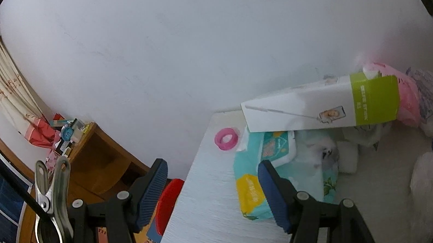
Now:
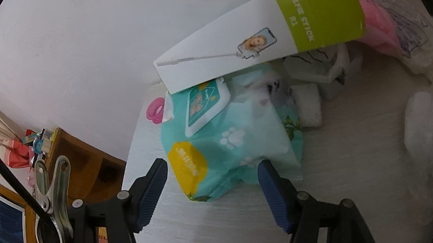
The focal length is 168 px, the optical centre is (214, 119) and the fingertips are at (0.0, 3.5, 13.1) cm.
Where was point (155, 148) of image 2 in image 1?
[220, 171]
